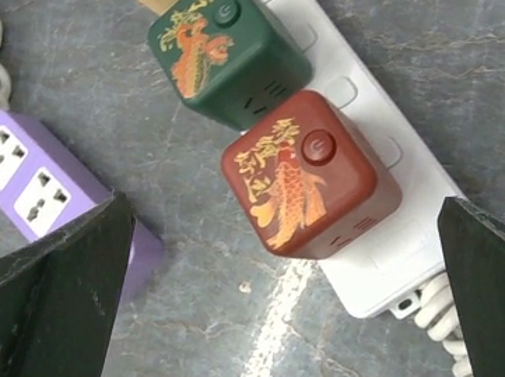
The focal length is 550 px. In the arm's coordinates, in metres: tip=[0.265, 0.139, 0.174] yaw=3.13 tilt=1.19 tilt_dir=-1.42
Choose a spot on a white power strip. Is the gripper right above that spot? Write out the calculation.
White power strip: pixel (393, 261)
Going straight down, the gripper lands at: (388, 250)
Error right in the image ≈ 0.002 m
Error up in the image ≈ -0.005 m
Image right, in the arm's axes = (cos(yaw), sin(yaw)) = (cos(3.13), sin(3.13)) = (-1.000, 0.012)
Image up, in the arm's axes = (-sin(yaw), cos(yaw)) = (-0.012, -1.000)
Move = error right × image right + error up × image up = 0.002 × (-1.000, 0.012) + (-0.005) × (-0.012, -1.000) = (-0.002, 0.005) m
New position = tip + move = (0.265, 0.139) + (-0.002, 0.005) = (0.263, 0.144) m
Distance to move = √((-0.002)² + 0.005²) = 0.005 m
Lined up (within 0.02 m)? 0.005 < 0.02, so yes
